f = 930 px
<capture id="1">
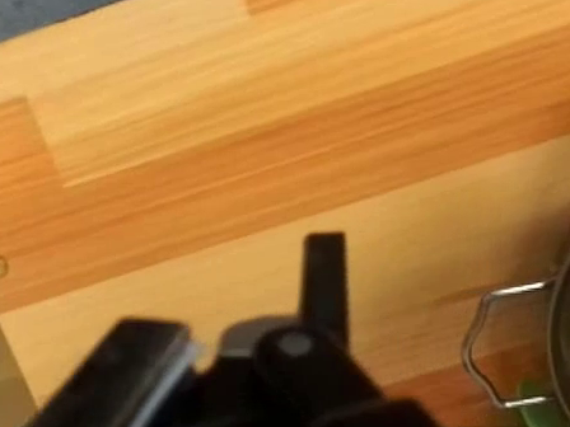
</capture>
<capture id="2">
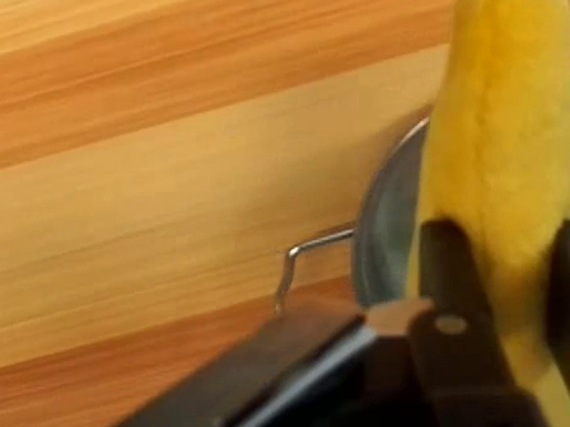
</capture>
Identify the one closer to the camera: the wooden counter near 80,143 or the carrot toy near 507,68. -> The carrot toy is closer.
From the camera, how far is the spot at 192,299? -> Close to 28.9 cm.
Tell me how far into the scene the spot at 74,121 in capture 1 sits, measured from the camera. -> It's about 27.8 cm away.
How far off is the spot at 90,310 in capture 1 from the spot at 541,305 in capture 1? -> I get 13.9 cm.
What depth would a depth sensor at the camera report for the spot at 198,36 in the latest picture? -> Around 26.0 cm.
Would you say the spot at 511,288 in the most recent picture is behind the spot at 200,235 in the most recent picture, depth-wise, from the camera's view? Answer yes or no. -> No
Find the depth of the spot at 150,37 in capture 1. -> I'd estimate 26.9 cm.
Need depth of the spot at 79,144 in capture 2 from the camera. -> Somewhere near 27.2 cm.
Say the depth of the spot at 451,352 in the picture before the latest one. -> Looks like 29.0 cm.
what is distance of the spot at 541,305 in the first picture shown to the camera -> It's about 28.3 cm away.
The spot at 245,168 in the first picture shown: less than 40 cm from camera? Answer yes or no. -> Yes
